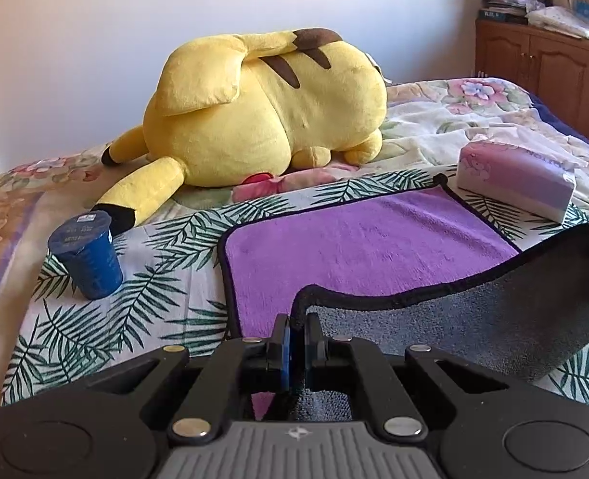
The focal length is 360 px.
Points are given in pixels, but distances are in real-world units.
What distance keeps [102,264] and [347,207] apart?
25.1 centimetres

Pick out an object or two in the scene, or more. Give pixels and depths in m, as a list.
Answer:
- towel [359, 243]: 0.327 m
- bed [70, 330]: 0.262 m
- Pikachu plush [263, 108]: 0.456 m
- blue cup [87, 255]: 0.266 m

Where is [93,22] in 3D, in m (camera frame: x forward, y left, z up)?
(1.028, 0.777, 0.833)

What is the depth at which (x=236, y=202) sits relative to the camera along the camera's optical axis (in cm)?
44.5

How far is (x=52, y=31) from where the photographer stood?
986 mm

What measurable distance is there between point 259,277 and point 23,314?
0.833 feet

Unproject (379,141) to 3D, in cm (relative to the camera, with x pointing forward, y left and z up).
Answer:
(54.7, -13.5, 15.7)

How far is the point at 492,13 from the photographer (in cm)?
123.4

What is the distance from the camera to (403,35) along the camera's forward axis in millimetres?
1352

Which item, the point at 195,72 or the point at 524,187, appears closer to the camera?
the point at 524,187

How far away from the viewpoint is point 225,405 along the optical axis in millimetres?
67

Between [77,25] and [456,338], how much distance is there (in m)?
1.531

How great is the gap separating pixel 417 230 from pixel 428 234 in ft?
0.040

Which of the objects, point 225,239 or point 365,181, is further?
point 365,181

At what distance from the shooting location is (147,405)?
0.215 ft

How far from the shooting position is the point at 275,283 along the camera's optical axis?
291 mm

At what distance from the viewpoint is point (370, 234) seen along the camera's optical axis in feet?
1.106

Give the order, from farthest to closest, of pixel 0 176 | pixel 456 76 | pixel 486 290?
1. pixel 456 76
2. pixel 0 176
3. pixel 486 290
